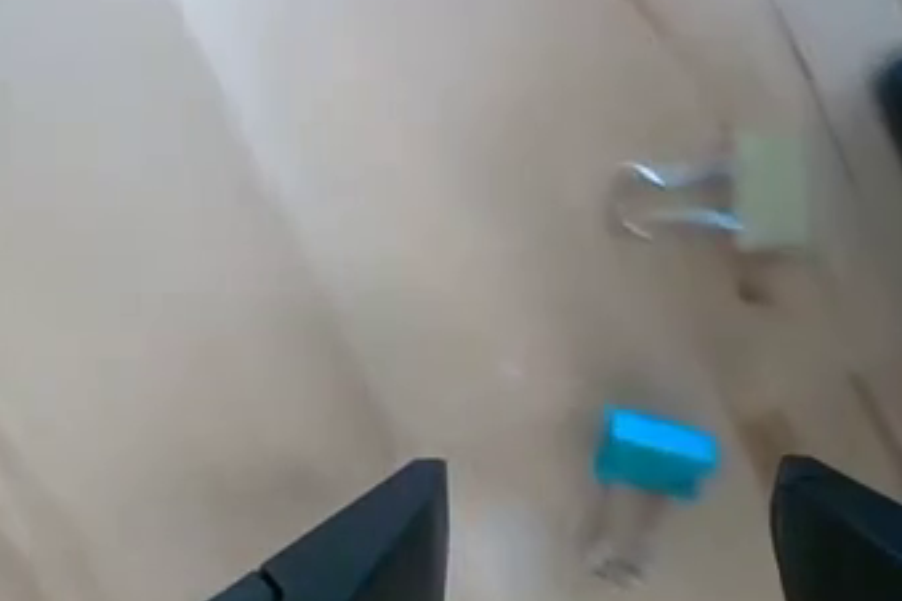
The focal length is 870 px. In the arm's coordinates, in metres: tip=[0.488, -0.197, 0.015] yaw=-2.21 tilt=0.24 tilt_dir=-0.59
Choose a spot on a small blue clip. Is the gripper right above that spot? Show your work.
Small blue clip: at (653, 453)
Spot straight below the gripper: (619, 474)
Gap right in the image ~ 0.004 m
Gap up in the image ~ 0.003 m
Image right, in the arm's axes = (cos(yaw), sin(yaw)) = (cos(-2.21), sin(-2.21)) = (-0.597, -0.803)
Image up, in the arm's axes = (-sin(yaw), cos(yaw)) = (0.803, -0.597)
Move = gap right * image right + gap up * image up = 0.004 * (-0.597, -0.803) + 0.003 * (0.803, -0.597) = (0.000, -0.005) m
Goal = tip + move = (0.488, -0.197) + (0.000, -0.005) = (0.488, -0.202) m
Distance to move = sqrt(0.000**2 + (-0.005)**2) = 0.005 m
Lined up (within 0.02 m)? 0.005 < 0.02, so yes
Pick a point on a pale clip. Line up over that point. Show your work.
Pale clip: at (733, 190)
Spot straight below the gripper: (619, 474)
Gap right in the image ~ 0.015 m
Gap up in the image ~ 0.039 m
Image right, in the arm's axes = (cos(yaw), sin(yaw)) = (cos(-2.21), sin(-2.21)) = (-0.597, -0.803)
Image up, in the arm's axes = (-sin(yaw), cos(yaw)) = (0.803, -0.597)
Move = gap right * image right + gap up * image up = 0.015 * (-0.597, -0.803) + 0.039 * (0.803, -0.597) = (0.022, -0.035) m
Goal = tip + move = (0.488, -0.197) + (0.022, -0.035) = (0.510, -0.232) m
Distance to move = sqrt(0.022**2 + (-0.035)**2) = 0.041 m
Lined up to begin with (within 0.02 m)? 0.041 >= 0.02, so no
